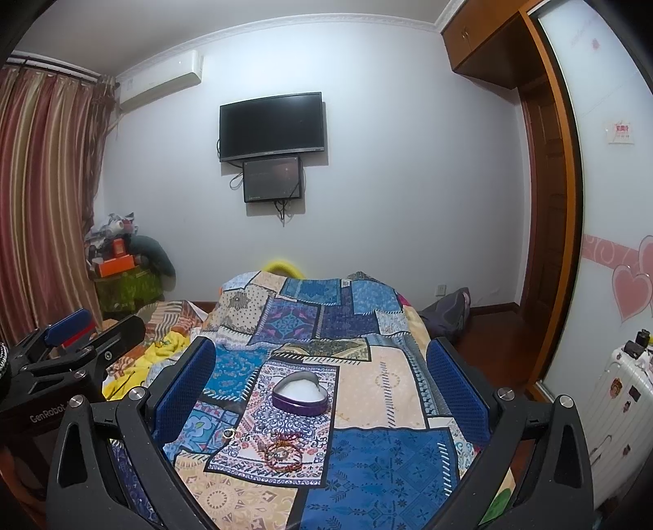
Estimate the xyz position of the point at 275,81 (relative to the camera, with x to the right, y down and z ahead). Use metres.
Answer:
(-0.307, -1.357, 1.429)

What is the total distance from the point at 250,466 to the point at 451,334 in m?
1.52

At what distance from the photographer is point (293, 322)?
0.85m

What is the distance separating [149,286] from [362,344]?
1.70 meters

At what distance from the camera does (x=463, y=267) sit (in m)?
1.74

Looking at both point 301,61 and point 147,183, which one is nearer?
point 301,61

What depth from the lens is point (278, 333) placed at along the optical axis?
0.80 meters

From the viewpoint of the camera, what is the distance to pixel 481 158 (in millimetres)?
1496

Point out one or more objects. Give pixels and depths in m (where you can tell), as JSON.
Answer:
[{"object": "white suitcase", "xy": [612, 391]}, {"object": "small ring", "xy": [229, 433]}, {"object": "grey bag", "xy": [447, 312], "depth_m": 1.508}, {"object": "purple heart-shaped jewelry box", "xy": [301, 394], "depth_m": 0.421}, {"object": "patchwork bedspread", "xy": [392, 461], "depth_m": 0.264}]

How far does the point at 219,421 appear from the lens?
36.2 centimetres

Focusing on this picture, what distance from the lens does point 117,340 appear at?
0.10m

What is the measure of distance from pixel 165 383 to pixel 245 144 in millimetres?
1730

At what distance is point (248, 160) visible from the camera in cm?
154.2

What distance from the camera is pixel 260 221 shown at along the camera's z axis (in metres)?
1.71

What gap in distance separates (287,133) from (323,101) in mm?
365

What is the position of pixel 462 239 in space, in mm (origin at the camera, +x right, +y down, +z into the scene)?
(1090, -223, 1677)

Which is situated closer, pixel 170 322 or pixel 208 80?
pixel 170 322

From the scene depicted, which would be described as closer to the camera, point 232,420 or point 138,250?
point 232,420
